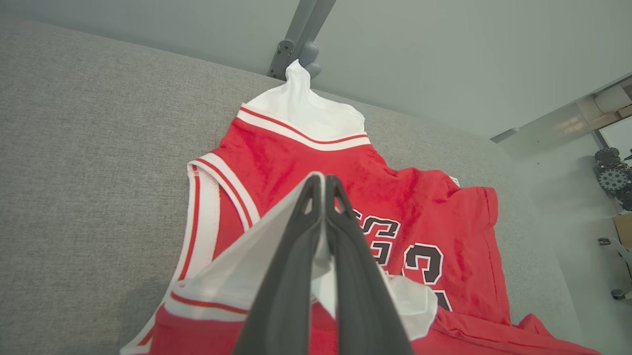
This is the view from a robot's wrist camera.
Prompt: I need to know: is the surface at 458,211 over 0.14 m from the camera? Write 1 for yes and 0 for no.
Response: 1

Prompt: From the camera's point of view, is the surface at 554,159 or the surface at 515,337 farther away?
Response: The surface at 554,159 is further.

Prompt: Checking: how far is the surface at 498,79 from my camera right now? In m, please.
Response: Maybe 0.717 m.

Prompt: does the camera sit more than 1 m from the surface at 405,74
Write 1 for yes and 0 for no.
Response: 0

Prompt: Range to the surface at 551,22? In m, please.
Response: 0.548 m or so.

Prompt: How far apart are the surface at 554,159 and the surface at 515,337 in real space, point to point? In m, please.
Response: Best guess: 2.445 m.

Prompt: How far does the camera sit from the surface at 476,328? In m, please.
Response: About 0.257 m from the camera.

